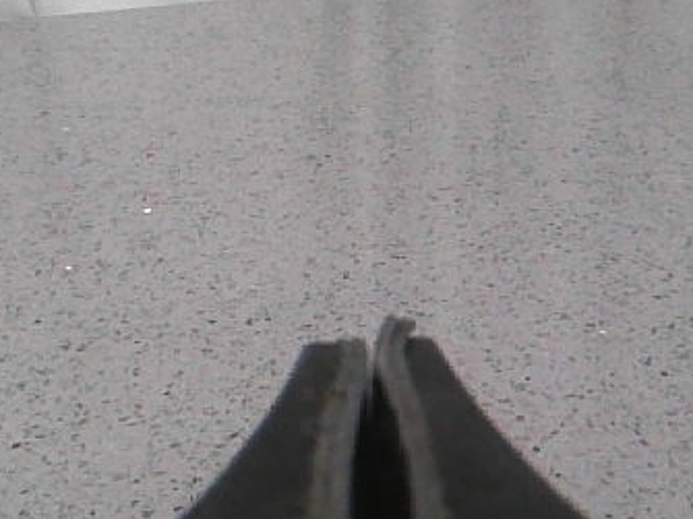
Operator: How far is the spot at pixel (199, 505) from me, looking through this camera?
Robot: The estimated depth of the spot at pixel (199, 505) from the camera is 3.3 in.
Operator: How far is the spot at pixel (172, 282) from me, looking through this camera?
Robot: The estimated depth of the spot at pixel (172, 282) from the camera is 15.7 in.
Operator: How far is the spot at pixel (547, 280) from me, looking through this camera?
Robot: The estimated depth of the spot at pixel (547, 280) from the camera is 15.2 in.
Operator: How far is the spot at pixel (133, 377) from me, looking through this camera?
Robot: The estimated depth of the spot at pixel (133, 377) from the camera is 13.9 in.
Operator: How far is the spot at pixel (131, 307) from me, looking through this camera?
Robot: The estimated depth of the spot at pixel (131, 307) from the camera is 15.2 in.
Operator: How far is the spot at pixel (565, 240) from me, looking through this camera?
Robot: The estimated depth of the spot at pixel (565, 240) from the camera is 16.1 in.
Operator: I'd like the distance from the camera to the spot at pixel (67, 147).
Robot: The spot at pixel (67, 147) is at a depth of 19.7 in.
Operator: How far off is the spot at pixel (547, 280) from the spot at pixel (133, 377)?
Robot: As the crow flies, the spot at pixel (133, 377) to the spot at pixel (547, 280) is 6.1 in.
